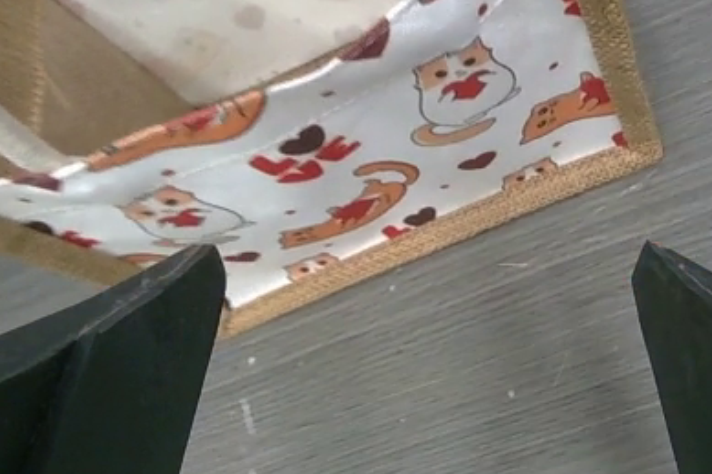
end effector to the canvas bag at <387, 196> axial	8.9 centimetres.
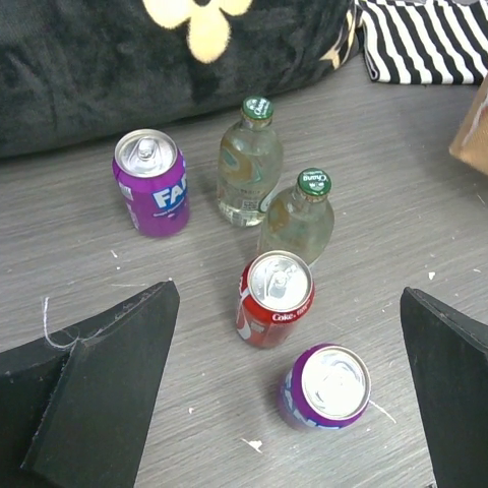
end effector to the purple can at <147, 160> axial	20.3 centimetres.
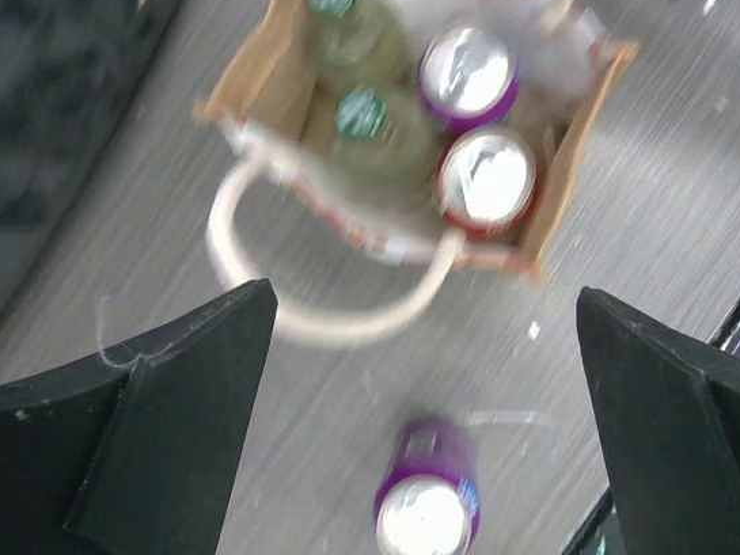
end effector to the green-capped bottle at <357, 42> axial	19.7 centimetres.
